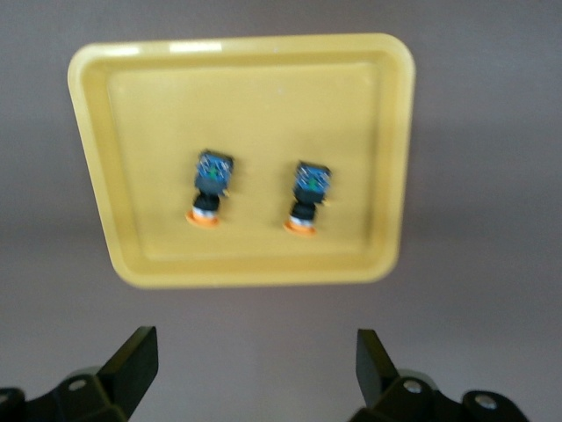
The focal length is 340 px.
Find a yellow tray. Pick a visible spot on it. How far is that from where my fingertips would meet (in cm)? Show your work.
Where the fingertips would meet: at (260, 336), depth ≈ 16.4 cm
Yellow tray: at (276, 101), depth ≈ 35.9 cm
Ahead = object depth − fingertip depth = 35.9 − 16.4 = 19.5 cm
Right of the fingertips ≈ 0.3 cm
Down from the fingertips ≈ -17.7 cm
Straight-line distance = √(ahead² + right² + down²) = √(19.5² + 0.3² + (-17.7)²) = 26.3 cm
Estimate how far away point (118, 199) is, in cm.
38.6
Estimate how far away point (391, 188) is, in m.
0.37
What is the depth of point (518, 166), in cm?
38.0
